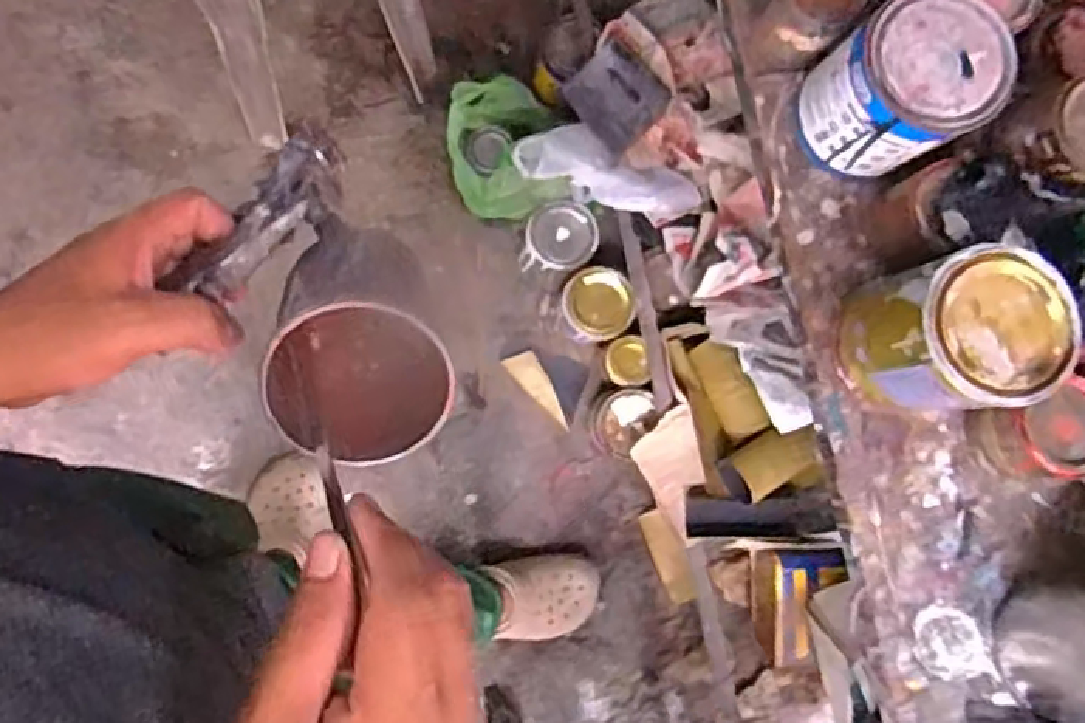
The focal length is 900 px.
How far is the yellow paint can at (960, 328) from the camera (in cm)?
64.4
